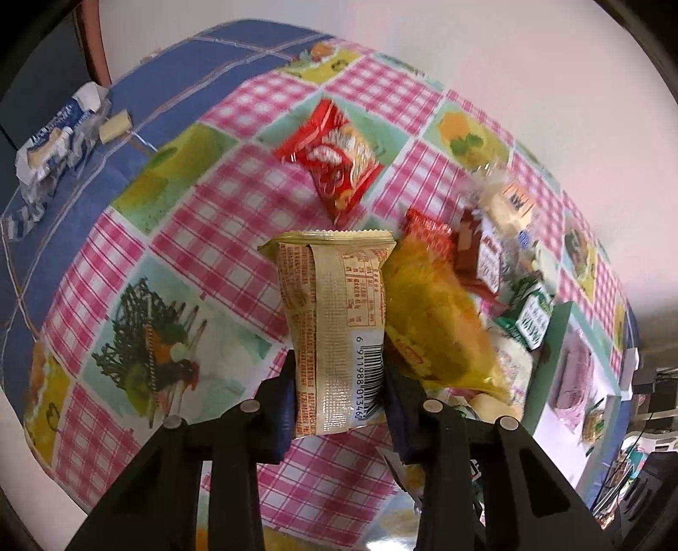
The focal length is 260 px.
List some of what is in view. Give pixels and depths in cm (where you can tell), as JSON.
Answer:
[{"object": "yellow translucent bag", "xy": [440, 326], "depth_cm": 12.9}, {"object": "red snack packet", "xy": [339, 161], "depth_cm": 15.0}, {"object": "beige snack packet", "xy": [334, 326], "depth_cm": 9.2}, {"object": "pink-checked cloth", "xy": [203, 254], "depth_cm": 16.1}, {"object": "crumpled blue-white wrapper", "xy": [55, 140]}]

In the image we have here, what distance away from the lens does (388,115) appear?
0.236 meters

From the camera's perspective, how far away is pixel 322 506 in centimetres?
13.5

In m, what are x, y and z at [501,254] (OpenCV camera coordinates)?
(0.140, -0.032, 0.191)

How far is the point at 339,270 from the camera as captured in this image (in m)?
0.096

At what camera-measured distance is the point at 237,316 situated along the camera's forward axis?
157 mm

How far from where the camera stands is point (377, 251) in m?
0.107

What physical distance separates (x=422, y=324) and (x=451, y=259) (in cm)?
8.5

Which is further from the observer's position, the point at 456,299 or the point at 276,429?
the point at 456,299

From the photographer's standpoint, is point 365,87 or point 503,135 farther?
point 503,135

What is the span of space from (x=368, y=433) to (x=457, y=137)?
0.319m

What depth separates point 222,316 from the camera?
0.507ft

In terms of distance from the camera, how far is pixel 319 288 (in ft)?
0.303

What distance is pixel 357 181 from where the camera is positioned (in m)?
0.167

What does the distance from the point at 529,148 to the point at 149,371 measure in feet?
1.758

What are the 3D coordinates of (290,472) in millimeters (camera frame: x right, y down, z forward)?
(-31, 118, 139)

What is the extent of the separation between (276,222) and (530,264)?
0.264 metres

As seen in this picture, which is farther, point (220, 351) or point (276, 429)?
point (220, 351)
